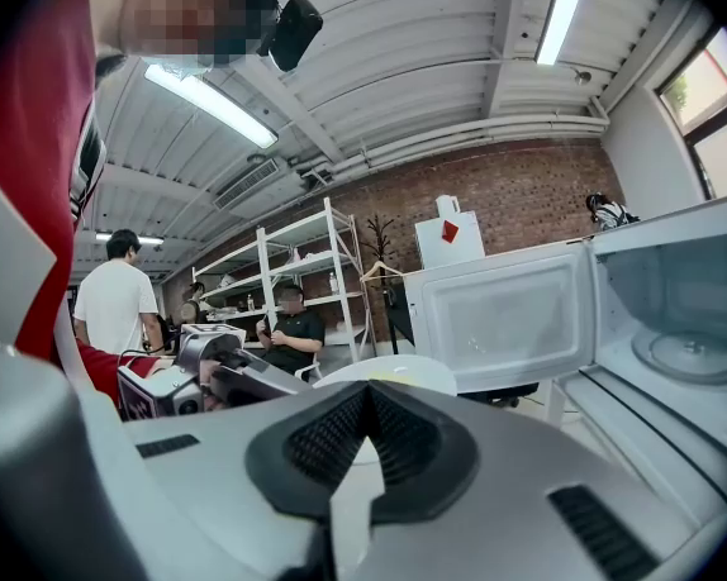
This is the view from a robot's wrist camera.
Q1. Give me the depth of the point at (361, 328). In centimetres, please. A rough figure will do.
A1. It's about 209 cm away.

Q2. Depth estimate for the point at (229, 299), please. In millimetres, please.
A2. The depth is 2946 mm.

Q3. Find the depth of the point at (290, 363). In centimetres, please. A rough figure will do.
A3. I'd say 147 cm.

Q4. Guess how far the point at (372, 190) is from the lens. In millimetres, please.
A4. Approximately 2138 mm.

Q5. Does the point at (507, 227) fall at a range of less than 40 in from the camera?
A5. No

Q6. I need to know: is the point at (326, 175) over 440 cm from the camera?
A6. No

